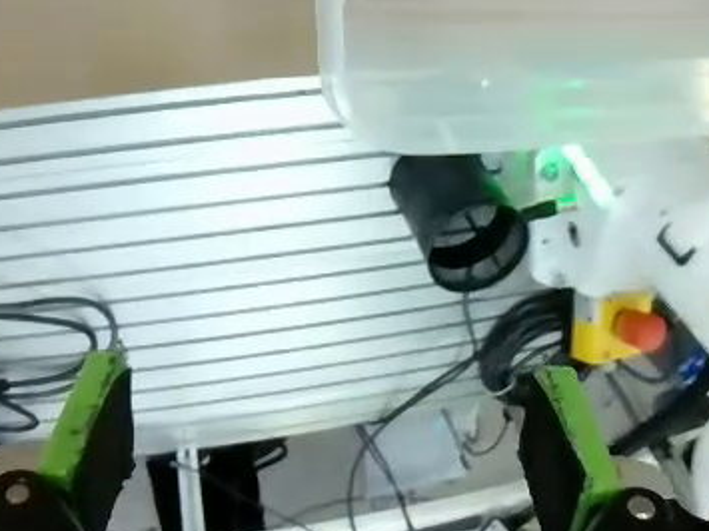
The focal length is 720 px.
- farther target (pixel (438, 274), pixel (452, 324)): Pixel (452, 324)
- deeper of pixel (408, 158) and pixel (700, 308): Pixel (408, 158)
- camera depth of pixel (566, 208): 581 mm
- pixel (234, 408) camera range: 729 mm
- pixel (170, 232) depth: 565 mm
- direct distance pixel (452, 324)–pixel (234, 408): 237 mm
- real distance pixel (408, 158) to pixel (566, 208): 138 mm
- spatial distance pixel (170, 232) to pixel (438, 274): 213 mm
